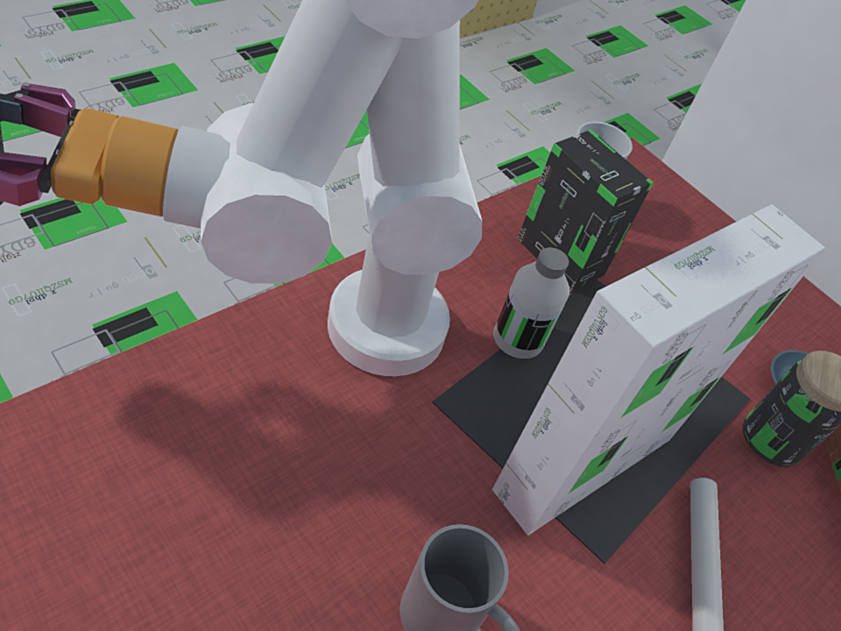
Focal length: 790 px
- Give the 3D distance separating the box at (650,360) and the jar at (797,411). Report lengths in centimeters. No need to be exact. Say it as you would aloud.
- Thirty-two centimetres
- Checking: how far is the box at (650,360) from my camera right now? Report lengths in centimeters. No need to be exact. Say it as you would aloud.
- Fifty-two centimetres
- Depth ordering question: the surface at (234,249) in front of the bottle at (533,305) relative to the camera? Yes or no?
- Yes
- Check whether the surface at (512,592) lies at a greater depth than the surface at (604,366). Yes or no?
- Yes
